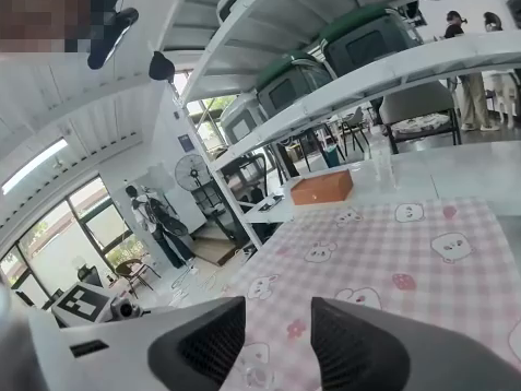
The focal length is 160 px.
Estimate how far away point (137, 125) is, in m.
2.63
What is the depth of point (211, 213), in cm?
146.9
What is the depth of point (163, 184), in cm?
313.5
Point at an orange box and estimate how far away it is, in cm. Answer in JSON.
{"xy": [334, 187], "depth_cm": 60.2}
